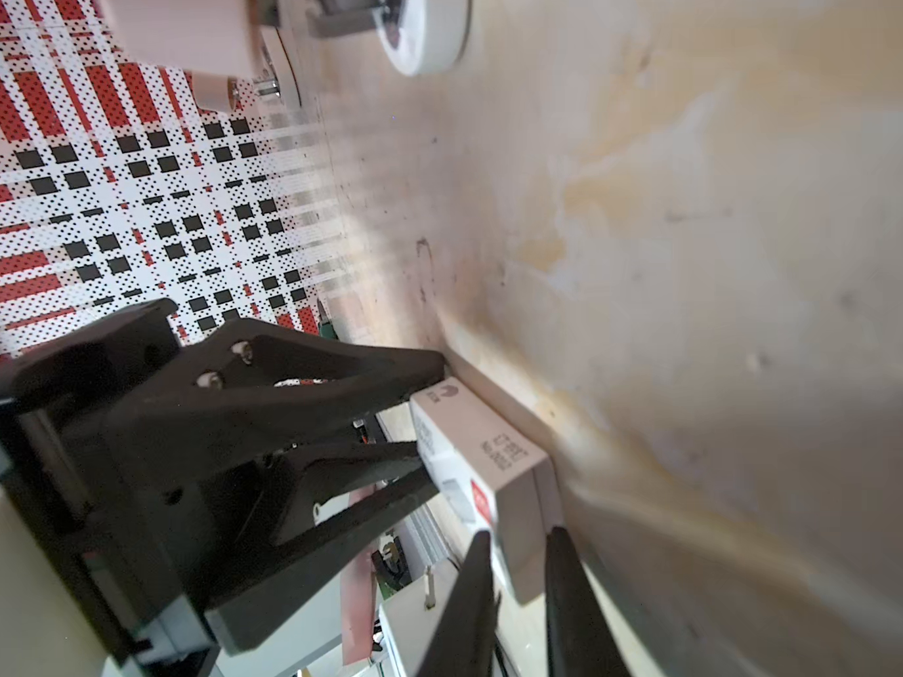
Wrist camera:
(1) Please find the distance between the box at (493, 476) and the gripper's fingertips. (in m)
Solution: 0.018 m
